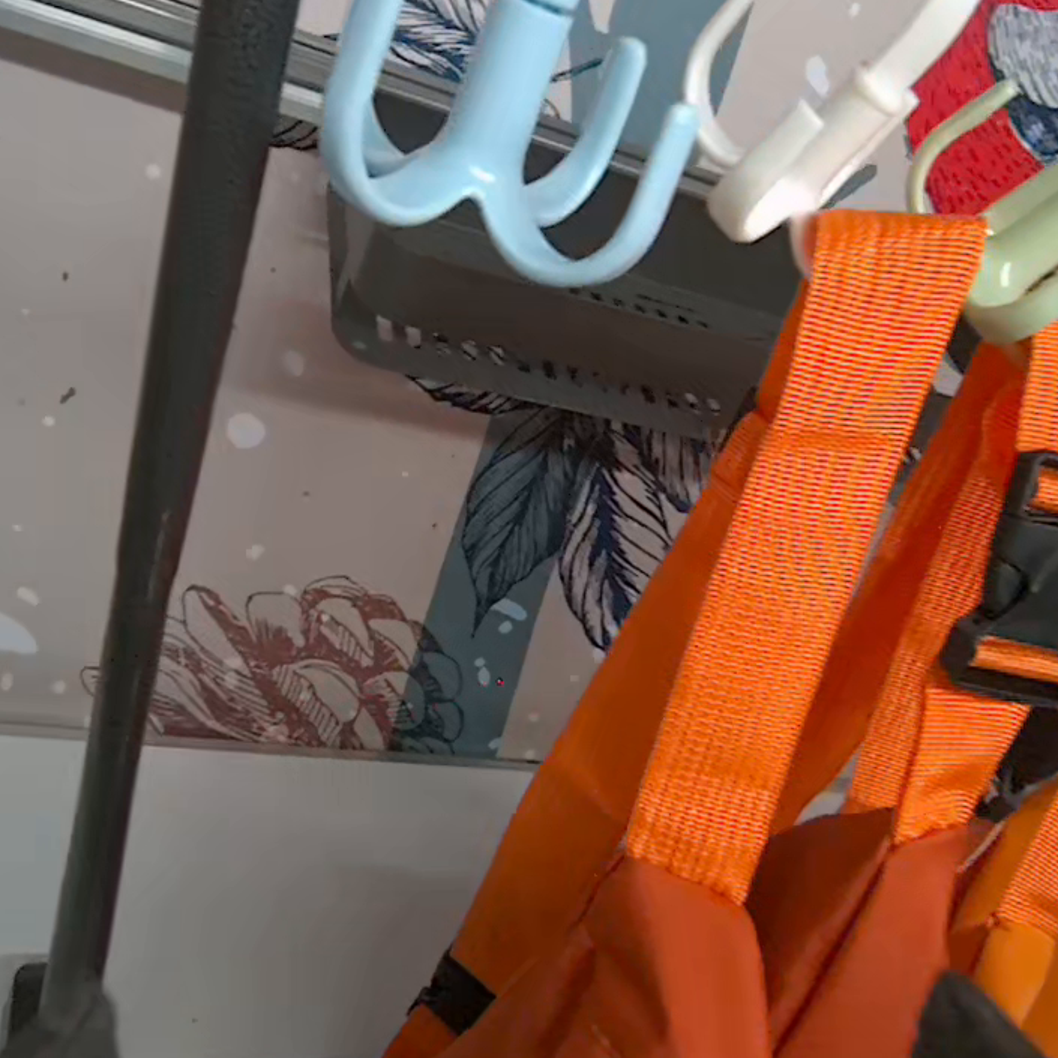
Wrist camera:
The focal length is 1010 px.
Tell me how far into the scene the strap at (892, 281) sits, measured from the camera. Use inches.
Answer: ~9.3 inches
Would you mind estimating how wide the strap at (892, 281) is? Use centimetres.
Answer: ~3.5 centimetres
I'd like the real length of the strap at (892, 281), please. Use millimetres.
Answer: ~178 millimetres
